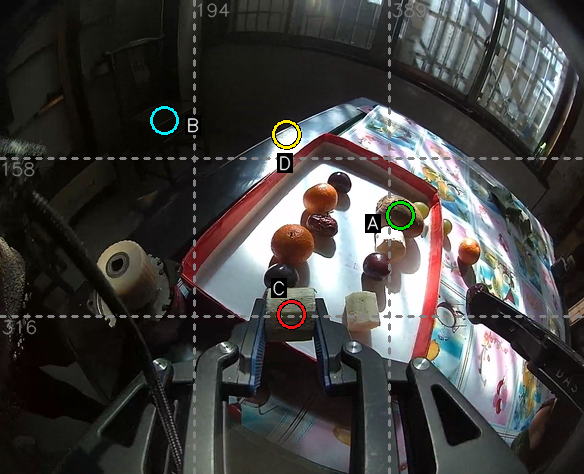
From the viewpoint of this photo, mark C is 10.5cm away.
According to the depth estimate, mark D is 35.0cm from the camera.
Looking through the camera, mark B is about 91.2cm away.
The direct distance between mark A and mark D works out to 23.9cm.
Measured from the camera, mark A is 22.0cm away.
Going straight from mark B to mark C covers 124.9cm.
